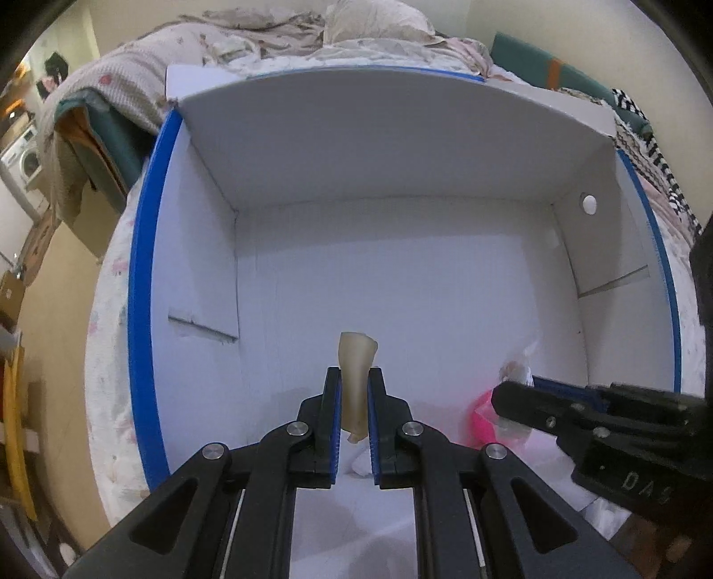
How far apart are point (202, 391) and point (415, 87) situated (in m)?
0.195

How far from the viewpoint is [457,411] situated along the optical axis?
0.602ft

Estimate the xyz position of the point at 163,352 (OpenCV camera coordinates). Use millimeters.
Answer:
(-75, 19, 89)

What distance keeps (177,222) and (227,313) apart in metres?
0.081

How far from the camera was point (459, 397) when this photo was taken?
0.612 feet

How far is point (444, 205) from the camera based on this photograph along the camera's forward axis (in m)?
0.222

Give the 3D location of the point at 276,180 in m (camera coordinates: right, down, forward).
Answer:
(-0.055, -0.089, 0.179)

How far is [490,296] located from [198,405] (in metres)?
0.218

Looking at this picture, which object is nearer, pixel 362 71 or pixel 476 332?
pixel 362 71

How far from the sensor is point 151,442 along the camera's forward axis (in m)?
0.068

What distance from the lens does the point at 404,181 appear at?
20.0cm

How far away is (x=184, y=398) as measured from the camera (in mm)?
99

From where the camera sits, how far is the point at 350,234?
21.1cm

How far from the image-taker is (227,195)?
18.3 cm

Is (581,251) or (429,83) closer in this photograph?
(429,83)

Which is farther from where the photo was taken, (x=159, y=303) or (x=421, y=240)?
(x=421, y=240)

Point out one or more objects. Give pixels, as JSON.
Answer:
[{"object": "floral sheet", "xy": [107, 321]}, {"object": "washing machine", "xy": [22, 165]}]

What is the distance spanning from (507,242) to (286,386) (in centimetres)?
22.3
